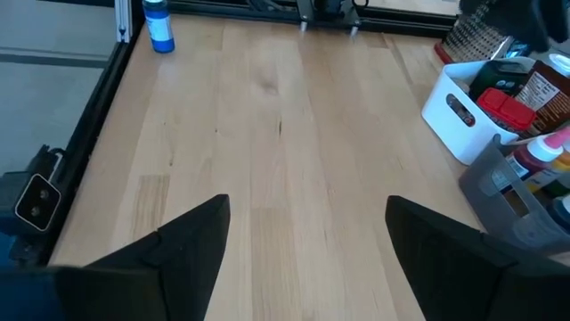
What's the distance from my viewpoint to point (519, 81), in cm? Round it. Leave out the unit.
43
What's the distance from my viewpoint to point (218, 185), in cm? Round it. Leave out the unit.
34
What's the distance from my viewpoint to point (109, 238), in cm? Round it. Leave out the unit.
29
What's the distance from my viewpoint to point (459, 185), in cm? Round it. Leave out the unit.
39
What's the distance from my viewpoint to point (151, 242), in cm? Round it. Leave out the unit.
7
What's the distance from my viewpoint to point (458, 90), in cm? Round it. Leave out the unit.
39
